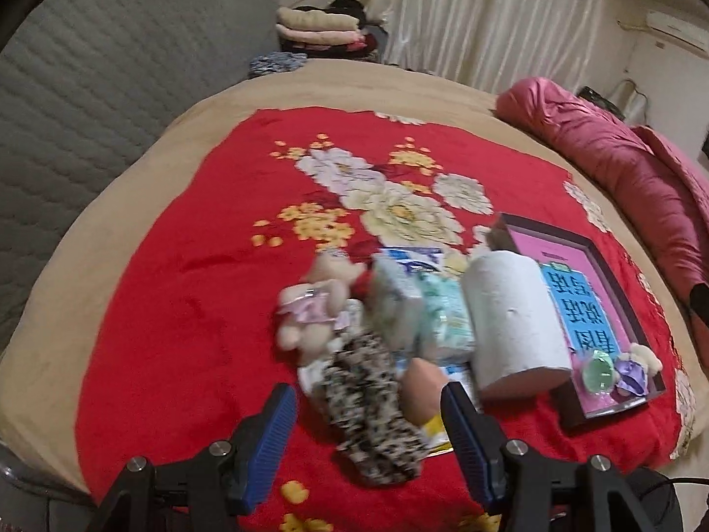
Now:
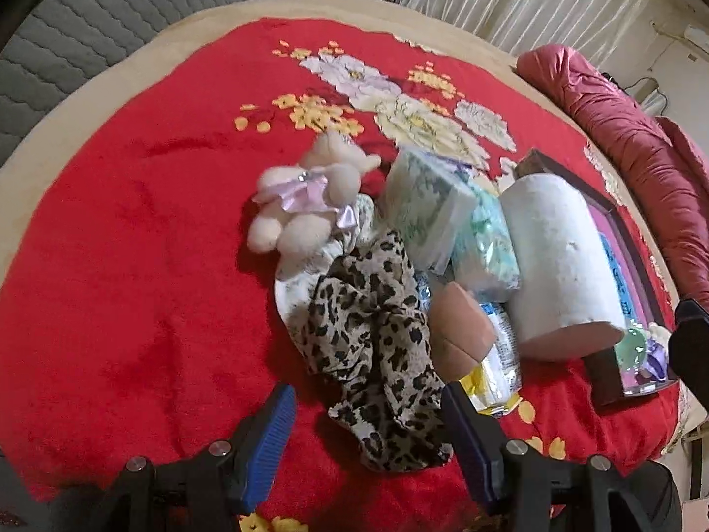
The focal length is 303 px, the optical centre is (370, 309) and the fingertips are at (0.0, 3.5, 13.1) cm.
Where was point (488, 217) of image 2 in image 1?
[442, 304]
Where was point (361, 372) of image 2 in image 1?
[356, 422]
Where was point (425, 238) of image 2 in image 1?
[393, 331]
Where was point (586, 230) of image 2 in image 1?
[529, 292]
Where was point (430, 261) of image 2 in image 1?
[400, 344]
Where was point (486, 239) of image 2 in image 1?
[439, 322]
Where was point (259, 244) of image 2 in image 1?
[285, 344]
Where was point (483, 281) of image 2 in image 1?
[441, 352]
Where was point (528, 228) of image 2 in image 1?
[480, 301]
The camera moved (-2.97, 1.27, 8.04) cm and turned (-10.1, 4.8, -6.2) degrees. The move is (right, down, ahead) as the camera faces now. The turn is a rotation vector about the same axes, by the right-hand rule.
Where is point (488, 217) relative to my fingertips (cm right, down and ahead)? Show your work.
In image 1: (442, 304)
Lens distortion: too large to triangulate
Depth ≈ 16.7 cm
Right of the camera ≈ 7.1 cm
Down from the camera ≈ -5.6 cm
Offset = (right, down, depth) − fingertips = (7.1, -5.6, 16.7) − (0.0, 3.5, 13.1) = (7.1, -9.1, 3.6) cm
Would the fingertips close on that exact spot? no
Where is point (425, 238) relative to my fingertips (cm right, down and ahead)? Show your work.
In image 1: (393, 331)
Lens distortion: small
With the camera's turn undone = (393, 331) rotated by (10.1, -4.8, 6.2) degrees = (368, 279)
Disparity in x = 368 − 425 = -57 px
Pixels from centre = 368 − 370 = -2 px
Depth = (focal length × move right − pixels from centre × move ahead) / disparity = (303 × (-2.97) − (-2) × 8.04) / (-57) = (-899.91 − (-16.08)) / (-57) = -883.83 / (-57) = 15.5 cm
Right of the camera ≈ 2.9 cm
Down from the camera ≈ -3.8 cm
Offset = (right, down, depth) − fingertips = (2.9, -3.8, 15.5) − (0.0, 3.5, 13.1) = (2.9, -7.3, 2.4) cm
Would the fingertips close on that exact spot? no
